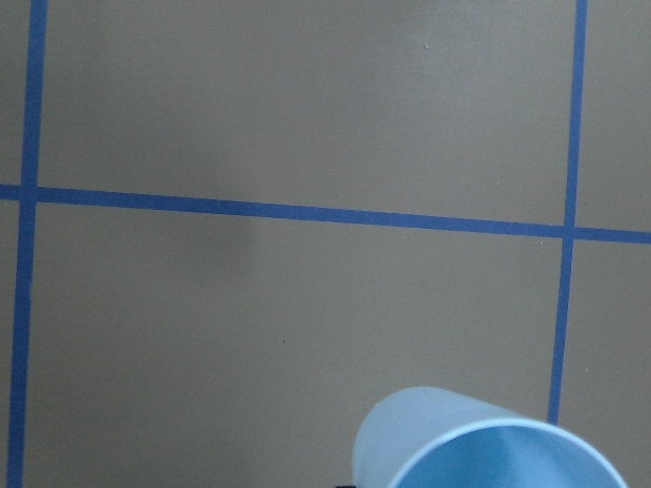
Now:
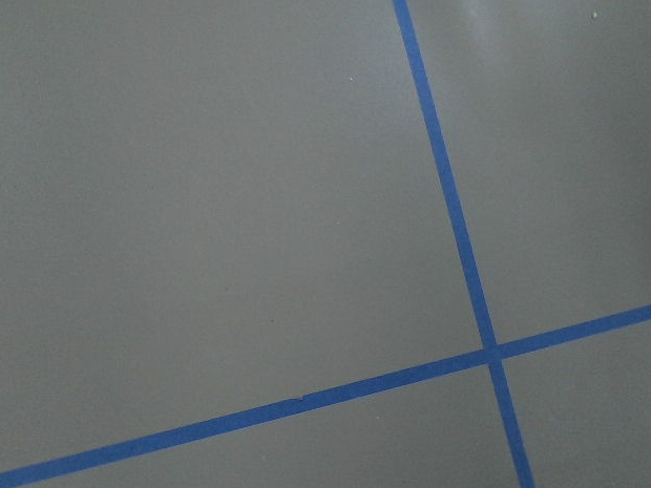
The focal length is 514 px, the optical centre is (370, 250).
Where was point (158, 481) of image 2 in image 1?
out of view
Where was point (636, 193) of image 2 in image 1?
[260, 85]
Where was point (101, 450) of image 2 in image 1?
out of view
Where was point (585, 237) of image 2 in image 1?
[180, 111]
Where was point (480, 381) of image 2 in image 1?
[7, 214]
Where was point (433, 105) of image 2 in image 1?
out of view
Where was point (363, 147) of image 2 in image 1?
out of view
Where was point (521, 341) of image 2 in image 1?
[65, 191]
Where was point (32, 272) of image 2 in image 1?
out of view
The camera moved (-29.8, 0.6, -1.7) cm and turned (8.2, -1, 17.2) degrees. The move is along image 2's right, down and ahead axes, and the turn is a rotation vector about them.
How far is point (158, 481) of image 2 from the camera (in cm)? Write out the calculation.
Match in image 1: out of view, so can't triangulate
Estimated depth ≈ 31.1 cm
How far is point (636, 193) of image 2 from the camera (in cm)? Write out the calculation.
Match in image 1: (260, 85)
Lens distortion: small
Without the rotation = (260, 85) rotated by (-8.2, 1, -17.2) degrees = (241, 199)
Shift in x = 241 − 636 = -395 px
Pixels from centre = 241 − 370 = -129 px
Depth = (focal length × move right − pixels from centre × move ahead) / shift = (514 × (-29.8) − (-129) × (-1.7)) / (-395) = (-15317.2 − 219.3) / (-395) = -15536.5 / (-395) = 39.3 cm
